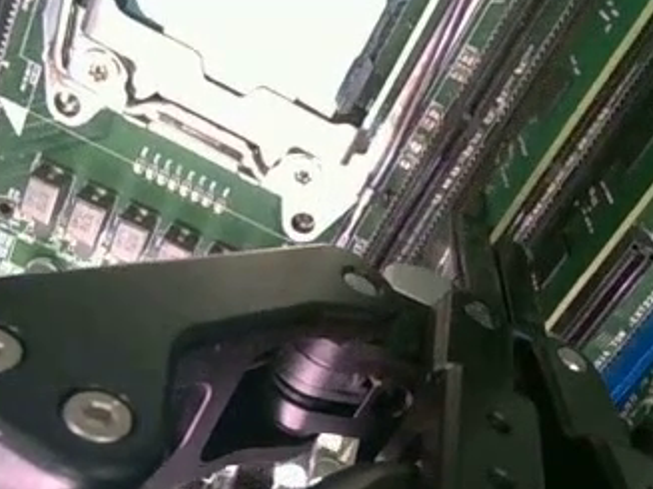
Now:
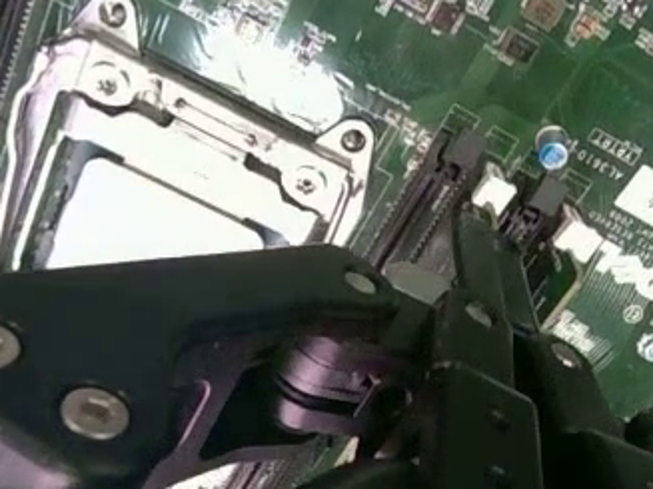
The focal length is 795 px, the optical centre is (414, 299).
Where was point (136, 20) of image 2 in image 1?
out of view
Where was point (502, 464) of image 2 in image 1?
on the gripper
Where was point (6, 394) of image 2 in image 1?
on the gripper
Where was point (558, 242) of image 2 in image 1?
out of view
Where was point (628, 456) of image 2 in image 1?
on the gripper
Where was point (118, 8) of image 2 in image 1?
out of view
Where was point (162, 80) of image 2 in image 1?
out of view
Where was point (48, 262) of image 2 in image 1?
out of view
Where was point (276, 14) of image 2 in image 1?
out of view
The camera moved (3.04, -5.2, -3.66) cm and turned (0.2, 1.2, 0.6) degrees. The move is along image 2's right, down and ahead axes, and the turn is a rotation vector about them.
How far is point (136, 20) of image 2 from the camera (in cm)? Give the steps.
Match in image 1: out of view, so can't triangulate
Estimated depth ≈ 16.3 cm
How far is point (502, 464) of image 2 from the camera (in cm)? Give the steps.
Match in image 1: it moves with the camera, so can't triangulate
Estimated depth ≈ 8.7 cm
